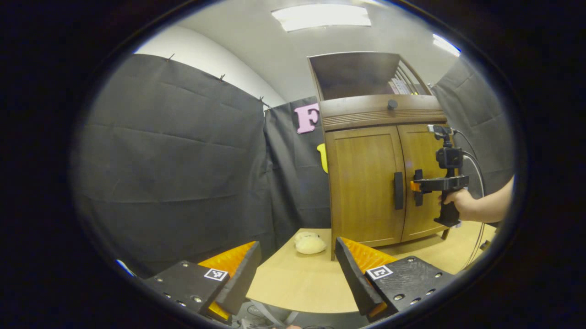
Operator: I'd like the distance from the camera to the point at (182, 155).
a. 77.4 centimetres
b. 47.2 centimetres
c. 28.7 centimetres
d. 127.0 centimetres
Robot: a
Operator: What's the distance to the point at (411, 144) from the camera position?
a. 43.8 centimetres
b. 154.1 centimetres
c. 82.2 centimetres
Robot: a
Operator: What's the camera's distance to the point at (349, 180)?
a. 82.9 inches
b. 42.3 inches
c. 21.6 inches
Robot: c
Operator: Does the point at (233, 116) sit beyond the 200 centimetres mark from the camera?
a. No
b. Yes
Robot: a
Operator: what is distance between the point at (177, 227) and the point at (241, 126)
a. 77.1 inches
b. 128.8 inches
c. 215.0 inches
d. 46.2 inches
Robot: d
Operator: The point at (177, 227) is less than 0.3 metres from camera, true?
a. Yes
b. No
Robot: b
